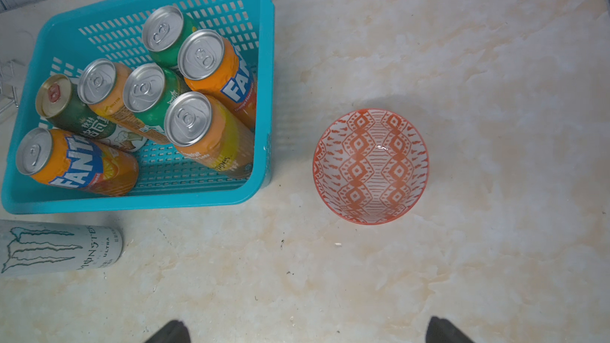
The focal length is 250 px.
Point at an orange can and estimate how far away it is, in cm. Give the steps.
Position in the image: (63, 159)
Edge pixels: (72, 187), (82, 137)
Apparent size = sqrt((82 - 72)^2 + (187 - 137)^2) = 51 px
True size: about 5.9 cm
Depth = focal length * true size / apparent size = 250 * 5.9 / 51 = 28.9 cm
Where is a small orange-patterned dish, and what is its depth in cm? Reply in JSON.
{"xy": [372, 154], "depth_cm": 29.7}
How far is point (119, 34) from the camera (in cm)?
36.6
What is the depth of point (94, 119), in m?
0.32
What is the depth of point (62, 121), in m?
0.30
